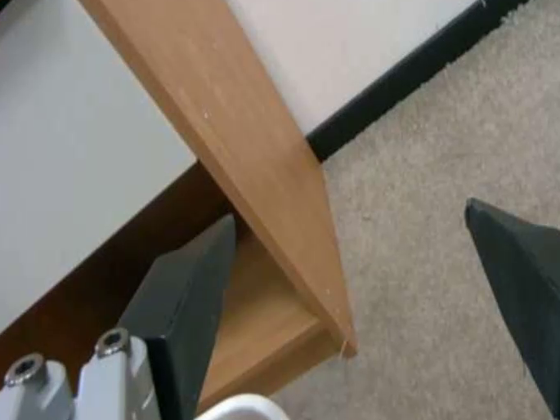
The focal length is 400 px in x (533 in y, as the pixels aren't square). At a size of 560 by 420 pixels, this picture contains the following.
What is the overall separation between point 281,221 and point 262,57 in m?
0.286

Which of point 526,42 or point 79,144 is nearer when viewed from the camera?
point 79,144

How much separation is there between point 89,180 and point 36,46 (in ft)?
0.310

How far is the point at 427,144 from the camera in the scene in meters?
0.620

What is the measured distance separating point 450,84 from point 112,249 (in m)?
0.674

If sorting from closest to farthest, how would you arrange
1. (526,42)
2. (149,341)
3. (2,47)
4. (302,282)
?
(149,341)
(2,47)
(302,282)
(526,42)

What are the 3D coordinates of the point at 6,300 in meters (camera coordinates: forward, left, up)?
(0.423, 0.269, -0.067)

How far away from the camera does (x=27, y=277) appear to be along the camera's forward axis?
413 mm

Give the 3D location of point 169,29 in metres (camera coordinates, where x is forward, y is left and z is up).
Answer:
(0.388, 0.104, 0.130)

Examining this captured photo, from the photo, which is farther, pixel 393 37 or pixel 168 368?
pixel 393 37

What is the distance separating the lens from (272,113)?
0.598m

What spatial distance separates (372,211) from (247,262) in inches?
8.15

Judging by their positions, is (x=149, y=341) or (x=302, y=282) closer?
(x=149, y=341)

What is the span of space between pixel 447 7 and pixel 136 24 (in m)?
0.542

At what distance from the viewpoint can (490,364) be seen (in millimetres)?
398

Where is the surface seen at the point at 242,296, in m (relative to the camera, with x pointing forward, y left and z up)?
(0.604, 0.054, -0.096)

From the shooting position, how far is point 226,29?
556 millimetres

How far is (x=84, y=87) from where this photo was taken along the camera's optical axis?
0.329 m

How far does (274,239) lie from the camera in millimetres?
427

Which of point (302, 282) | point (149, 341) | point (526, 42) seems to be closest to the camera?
point (149, 341)

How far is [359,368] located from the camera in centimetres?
49.0

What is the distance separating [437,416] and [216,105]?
0.337 metres

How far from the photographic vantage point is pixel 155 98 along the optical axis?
1.120ft
